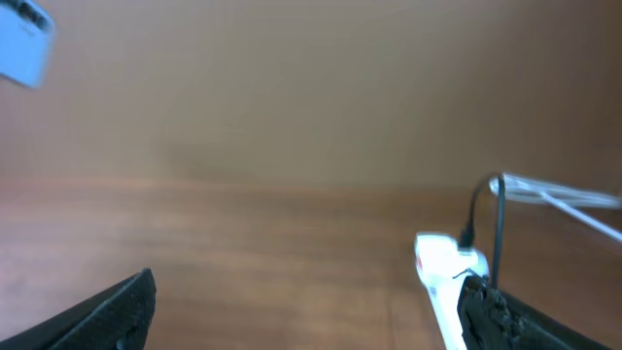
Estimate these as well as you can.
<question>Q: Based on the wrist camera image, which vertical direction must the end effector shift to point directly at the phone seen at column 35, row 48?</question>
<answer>Up</answer>
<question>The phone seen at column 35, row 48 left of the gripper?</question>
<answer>Yes</answer>
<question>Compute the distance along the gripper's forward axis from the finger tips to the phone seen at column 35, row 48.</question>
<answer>~25.8 cm</answer>
